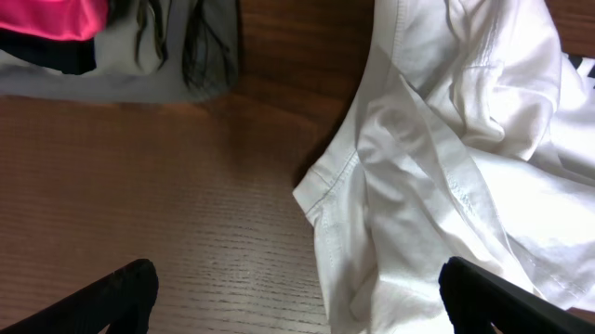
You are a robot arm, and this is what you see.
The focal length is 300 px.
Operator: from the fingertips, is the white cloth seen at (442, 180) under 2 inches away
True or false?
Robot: False
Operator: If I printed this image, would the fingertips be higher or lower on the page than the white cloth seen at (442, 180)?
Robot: The fingertips are lower in the image.
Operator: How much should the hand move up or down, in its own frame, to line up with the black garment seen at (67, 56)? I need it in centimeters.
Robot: You'd move 5.7 centimeters up.
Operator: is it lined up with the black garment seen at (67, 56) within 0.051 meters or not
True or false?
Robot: False
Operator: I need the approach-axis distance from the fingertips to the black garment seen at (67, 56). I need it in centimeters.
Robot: Looks like 7.8 centimeters.
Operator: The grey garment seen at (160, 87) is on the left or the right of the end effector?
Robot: The grey garment seen at (160, 87)? left.
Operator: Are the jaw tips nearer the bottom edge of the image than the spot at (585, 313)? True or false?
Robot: False.
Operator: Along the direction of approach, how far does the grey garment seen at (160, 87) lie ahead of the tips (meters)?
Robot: Approximately 0.105 meters.
